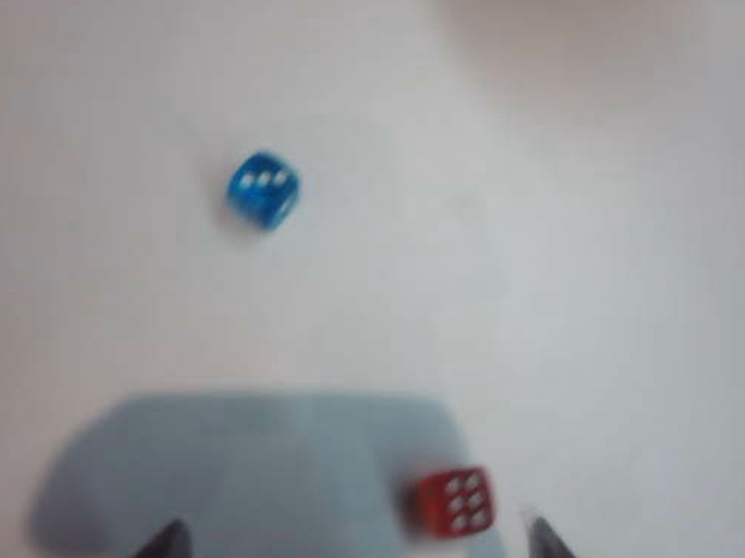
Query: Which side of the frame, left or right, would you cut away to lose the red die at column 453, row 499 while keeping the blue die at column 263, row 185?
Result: Right.
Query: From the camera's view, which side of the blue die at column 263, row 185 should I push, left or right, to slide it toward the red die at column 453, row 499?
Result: Left.
